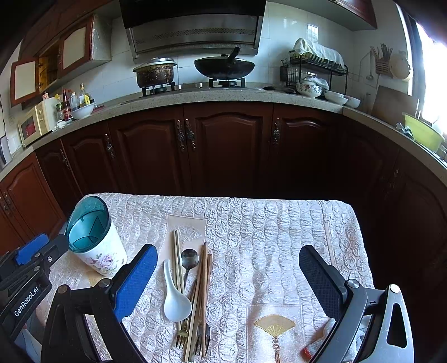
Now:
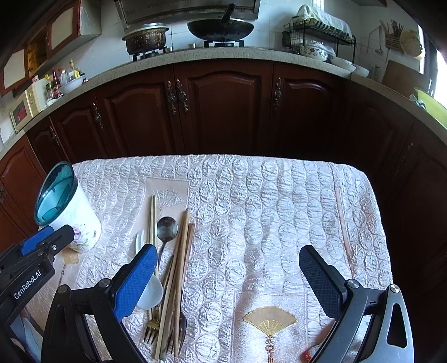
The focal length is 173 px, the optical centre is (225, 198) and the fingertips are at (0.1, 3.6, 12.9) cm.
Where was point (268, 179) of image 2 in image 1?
[270, 218]
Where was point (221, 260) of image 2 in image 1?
[235, 282]
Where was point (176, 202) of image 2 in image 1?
[196, 237]
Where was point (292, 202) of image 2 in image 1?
[289, 235]
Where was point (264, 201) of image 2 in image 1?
[267, 235]
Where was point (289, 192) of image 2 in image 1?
[287, 227]
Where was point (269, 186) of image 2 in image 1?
[271, 224]
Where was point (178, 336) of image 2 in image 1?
[204, 341]
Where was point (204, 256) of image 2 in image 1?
[221, 279]
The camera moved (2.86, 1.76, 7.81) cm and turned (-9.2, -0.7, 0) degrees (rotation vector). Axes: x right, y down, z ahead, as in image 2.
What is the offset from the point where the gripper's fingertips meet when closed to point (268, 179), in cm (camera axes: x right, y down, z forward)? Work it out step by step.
In image 1: (270, 218)
Lens distortion: too large to triangulate
Estimated depth: about 30.3 cm
Right of the camera: about 7.7 cm
Down from the camera: about -3.4 cm
Offset = (right, down, depth) - fingertips = (7.7, -3.4, 30.3) - (0.1, 3.6, 12.9) = (7.6, -7.0, 17.4) cm
Would closing now pinch that exact spot? no
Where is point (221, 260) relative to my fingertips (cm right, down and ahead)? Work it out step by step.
In image 1: (235, 282)
Lens distortion: too large to triangulate
Estimated depth: about 24.2 cm
Right of the camera: about -0.6 cm
Down from the camera: about 9.1 cm
Offset = (right, down, depth) - fingertips = (-0.6, 9.1, 24.2) - (0.1, 3.6, 12.9) = (-0.7, 5.5, 11.3) cm
Would closing now pinch that exact spot? no
